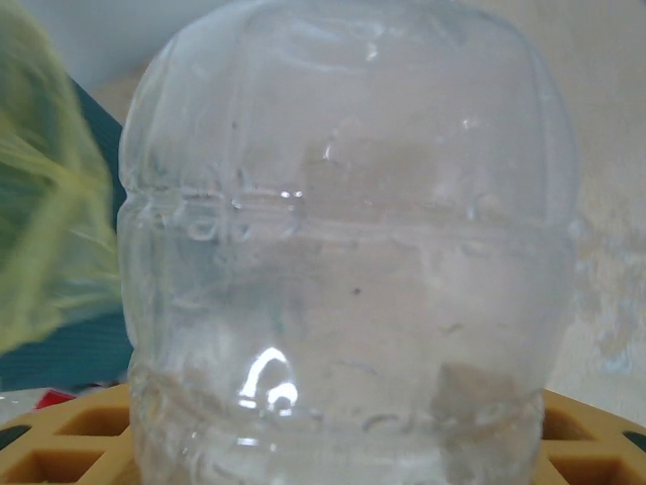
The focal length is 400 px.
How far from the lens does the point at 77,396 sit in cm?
32.4

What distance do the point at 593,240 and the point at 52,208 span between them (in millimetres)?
349

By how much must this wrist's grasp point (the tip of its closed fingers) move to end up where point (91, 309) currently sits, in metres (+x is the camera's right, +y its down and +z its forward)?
(-0.098, -0.004, 0.074)

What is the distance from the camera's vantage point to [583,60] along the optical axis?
0.352 meters

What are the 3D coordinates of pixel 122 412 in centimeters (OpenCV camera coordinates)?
(-3.6, 3.1, 7.1)

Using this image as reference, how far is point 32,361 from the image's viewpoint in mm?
226

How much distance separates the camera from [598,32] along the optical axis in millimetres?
357

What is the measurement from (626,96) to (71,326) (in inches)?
17.62

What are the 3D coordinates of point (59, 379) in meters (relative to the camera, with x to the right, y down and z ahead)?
(-0.179, 0.095, 0.270)

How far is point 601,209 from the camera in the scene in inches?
12.07

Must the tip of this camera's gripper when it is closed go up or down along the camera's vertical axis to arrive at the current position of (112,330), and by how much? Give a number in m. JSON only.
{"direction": "down", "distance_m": 0.026}

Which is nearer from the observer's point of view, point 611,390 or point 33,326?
point 33,326

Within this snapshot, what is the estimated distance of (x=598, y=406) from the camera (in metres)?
0.266

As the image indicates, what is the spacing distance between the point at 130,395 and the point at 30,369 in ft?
0.703

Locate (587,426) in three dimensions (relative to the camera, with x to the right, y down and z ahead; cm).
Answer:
(4.3, 3.0, 6.4)

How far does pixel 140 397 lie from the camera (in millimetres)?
73

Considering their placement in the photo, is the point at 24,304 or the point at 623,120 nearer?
the point at 24,304

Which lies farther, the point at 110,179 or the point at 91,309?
the point at 110,179

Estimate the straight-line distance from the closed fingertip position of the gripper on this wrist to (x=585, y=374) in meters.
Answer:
0.264

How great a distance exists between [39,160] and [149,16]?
0.418 m

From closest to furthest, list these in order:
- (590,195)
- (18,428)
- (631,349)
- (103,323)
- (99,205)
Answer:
1. (18,428)
2. (99,205)
3. (103,323)
4. (631,349)
5. (590,195)

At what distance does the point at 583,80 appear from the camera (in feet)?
1.133

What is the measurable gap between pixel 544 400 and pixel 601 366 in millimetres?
256

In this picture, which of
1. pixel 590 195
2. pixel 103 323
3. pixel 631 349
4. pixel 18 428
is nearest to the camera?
pixel 18 428

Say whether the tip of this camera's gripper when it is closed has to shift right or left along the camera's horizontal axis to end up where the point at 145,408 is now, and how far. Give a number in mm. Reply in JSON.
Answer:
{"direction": "left", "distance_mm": 31}

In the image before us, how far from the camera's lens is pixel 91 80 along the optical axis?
1.774 feet
